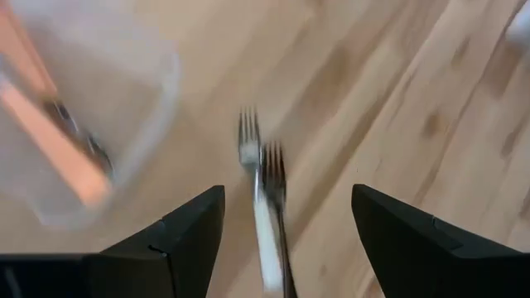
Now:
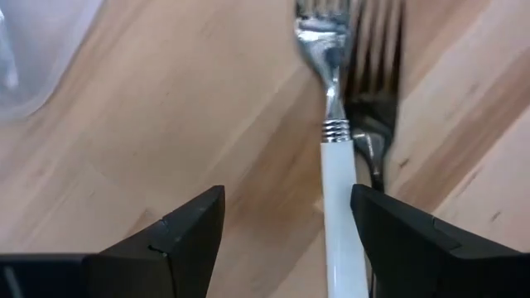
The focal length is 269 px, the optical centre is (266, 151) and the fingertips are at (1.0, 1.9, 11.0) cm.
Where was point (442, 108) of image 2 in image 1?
[304, 182]
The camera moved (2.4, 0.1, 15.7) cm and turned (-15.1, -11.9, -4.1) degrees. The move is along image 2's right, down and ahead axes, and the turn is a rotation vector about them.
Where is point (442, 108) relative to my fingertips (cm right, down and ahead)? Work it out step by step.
Same point in image 1: (304, 182)
Lens distortion: small
Corrected for the turn = (304, 182) rotated by (15.1, 11.9, 4.1) degrees = (364, 115)
Disparity in x = 364 − 442 = -78 px
Pixels from centre = 364 − 266 = 98 px
Depth = (focal length × move right − pixels from centre × move ahead) ÷ disparity = (269 × 2.4 − 98 × 15.7) ÷ (-78) = (645.6 − 1538.6) ÷ (-78) = -893 ÷ (-78) = 11.4 cm
Right of the camera = (x − centre x) × depth ÷ focal length = (442 − 266) × 11.4 ÷ 269 = 7.5 cm
Down from the camera = (y − centre y) × depth ÷ focal length = (108 − 151) × 11.4 ÷ 269 = -1.8 cm
Offset = (right, down, depth) − fingertips = (7.5, -1.8, 11.4) − (1.0, 1.9, 11.0) = (6.5, -3.7, 0.4) cm
Would the fingertips close on that exact spot? no
